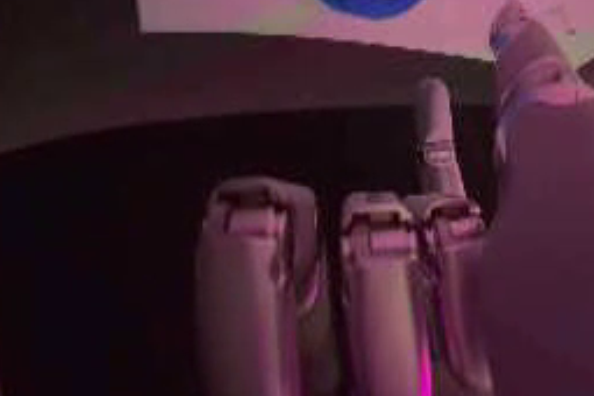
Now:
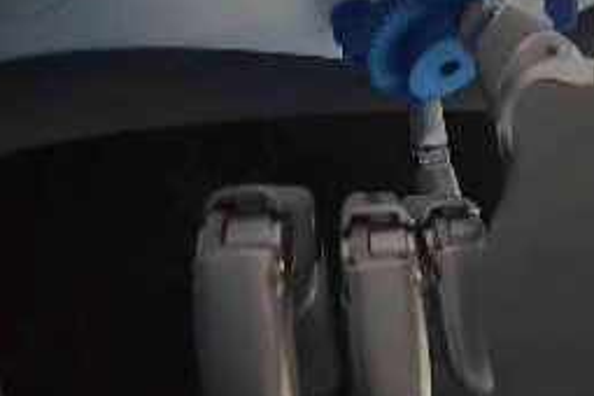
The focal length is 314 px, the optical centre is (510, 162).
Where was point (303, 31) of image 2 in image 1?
[487, 46]
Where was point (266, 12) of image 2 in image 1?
[475, 34]
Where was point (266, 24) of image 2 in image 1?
[471, 41]
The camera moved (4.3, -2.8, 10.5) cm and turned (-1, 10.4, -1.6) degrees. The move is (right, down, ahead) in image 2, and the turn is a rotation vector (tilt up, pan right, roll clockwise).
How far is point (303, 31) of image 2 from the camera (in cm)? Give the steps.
Same point in image 1: (487, 46)
Lens distortion: too large to triangulate
Estimated depth ≈ 13.1 cm
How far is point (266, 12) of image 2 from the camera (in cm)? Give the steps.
Same point in image 1: (475, 34)
Lens distortion: too large to triangulate
Estimated depth ≈ 10.5 cm
